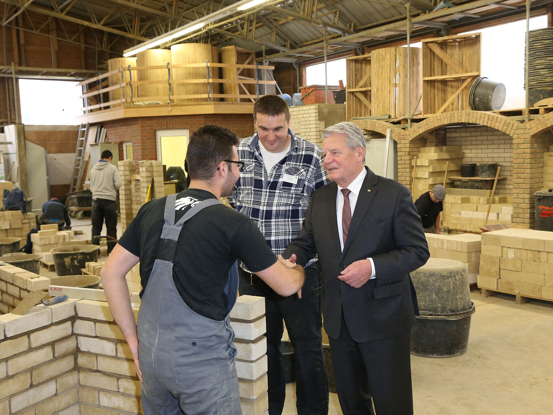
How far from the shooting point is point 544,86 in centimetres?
948

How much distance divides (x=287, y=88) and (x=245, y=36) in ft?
12.2

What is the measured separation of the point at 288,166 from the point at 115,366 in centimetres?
162

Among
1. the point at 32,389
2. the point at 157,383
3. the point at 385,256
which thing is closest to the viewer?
the point at 157,383

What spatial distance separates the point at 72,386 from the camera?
3.16m

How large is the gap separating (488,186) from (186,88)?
9.87 metres

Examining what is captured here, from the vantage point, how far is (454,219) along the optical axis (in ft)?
35.6

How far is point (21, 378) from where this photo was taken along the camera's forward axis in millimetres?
2865

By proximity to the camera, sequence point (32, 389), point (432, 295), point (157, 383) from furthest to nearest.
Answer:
point (432, 295), point (32, 389), point (157, 383)

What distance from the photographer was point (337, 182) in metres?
2.60

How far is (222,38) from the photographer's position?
19.3 meters

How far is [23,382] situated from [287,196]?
1862mm

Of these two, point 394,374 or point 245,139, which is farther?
point 245,139

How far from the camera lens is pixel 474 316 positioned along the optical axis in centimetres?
589

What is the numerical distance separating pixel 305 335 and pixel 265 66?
15031mm

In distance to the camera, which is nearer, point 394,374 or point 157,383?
point 157,383

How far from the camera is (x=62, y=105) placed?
2123 centimetres

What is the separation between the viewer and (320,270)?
9.10 ft

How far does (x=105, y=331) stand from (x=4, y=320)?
21.8 inches

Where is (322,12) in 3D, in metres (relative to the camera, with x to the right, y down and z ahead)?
(1.45, -6.09, 15.65)

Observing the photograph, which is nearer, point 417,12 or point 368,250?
point 368,250

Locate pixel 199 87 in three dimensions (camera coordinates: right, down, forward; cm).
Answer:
(-252, -395, 1641)

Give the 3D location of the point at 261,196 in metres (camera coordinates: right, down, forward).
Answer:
(-0.09, -0.07, 3.06)
